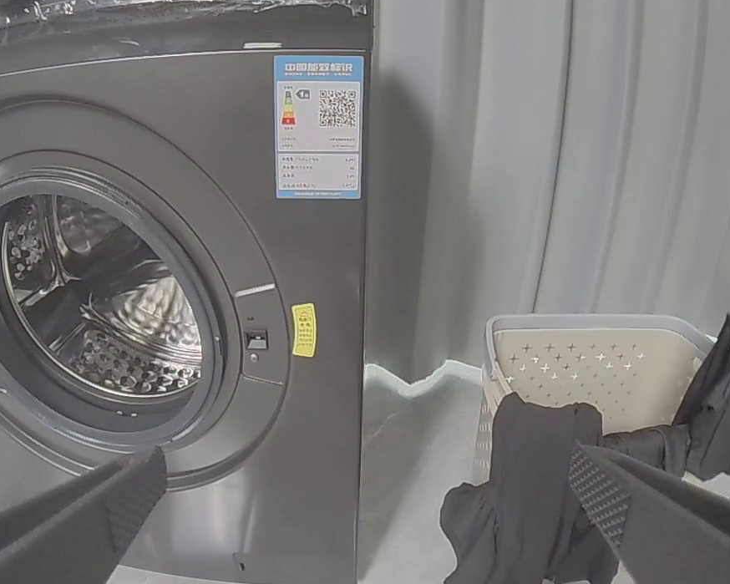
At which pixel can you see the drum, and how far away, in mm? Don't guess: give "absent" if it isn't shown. (99,297), 710 millimeters
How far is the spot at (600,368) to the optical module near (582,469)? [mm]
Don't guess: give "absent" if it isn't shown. absent
